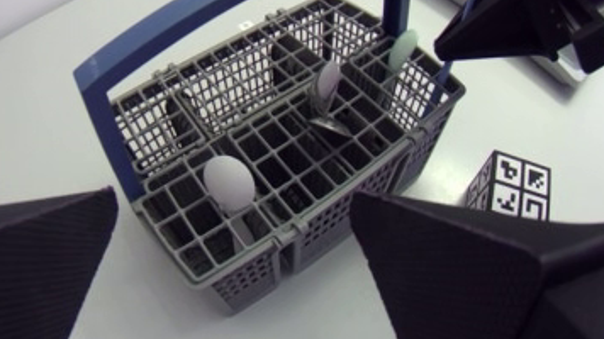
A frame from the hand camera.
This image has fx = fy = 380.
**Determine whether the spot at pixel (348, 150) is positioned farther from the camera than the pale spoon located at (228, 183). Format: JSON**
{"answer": true}

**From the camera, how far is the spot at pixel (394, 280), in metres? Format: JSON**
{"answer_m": 0.091}

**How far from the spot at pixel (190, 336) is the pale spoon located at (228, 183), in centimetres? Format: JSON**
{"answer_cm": 16.1}

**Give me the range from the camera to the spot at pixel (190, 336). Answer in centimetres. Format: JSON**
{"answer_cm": 27.5}

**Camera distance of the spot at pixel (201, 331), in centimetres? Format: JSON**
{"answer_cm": 27.8}

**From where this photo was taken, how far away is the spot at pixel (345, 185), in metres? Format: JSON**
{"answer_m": 0.213}

